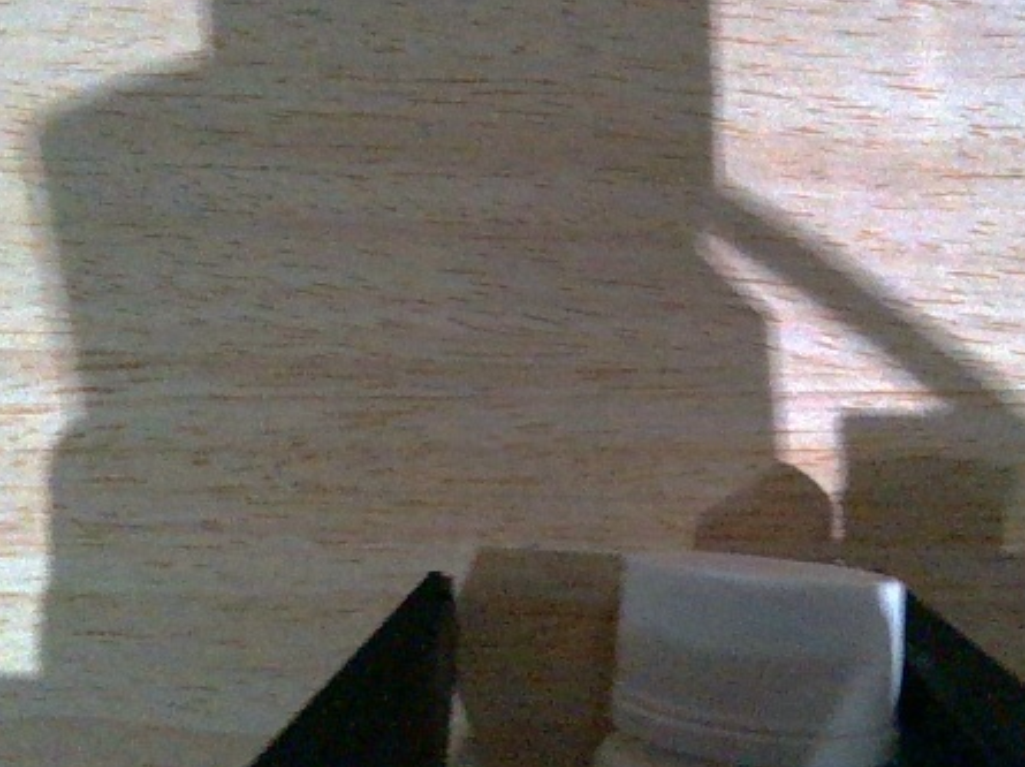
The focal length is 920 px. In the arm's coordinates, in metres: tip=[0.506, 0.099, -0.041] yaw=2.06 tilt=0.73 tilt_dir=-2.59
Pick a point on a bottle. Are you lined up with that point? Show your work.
Bottle: at (749, 728)
Spot straight below the gripper: (648, 612)
Offset right in the picture ≈ 0.009 m
Offset up in the picture ≈ -0.009 m
Picture right, in the arm's axes = (cos(yaw), sin(yaw)) = (cos(2.06), sin(2.06)) = (-0.470, 0.883)
Picture up, in the arm's axes = (-sin(yaw), cos(yaw)) = (-0.883, -0.470)
Move = offset right × picture right + offset up × picture up = 0.009 × (-0.470, 0.883) + (-0.009) × (-0.883, -0.470) = (0.004, 0.012) m
New position = tip + move = (0.506, 0.099) + (0.004, 0.012) = (0.510, 0.111) m
Distance to move = √(0.004² + 0.012²) = 0.013 m
Lined up (within 0.02 m)? 0.013 < 0.02, so yes
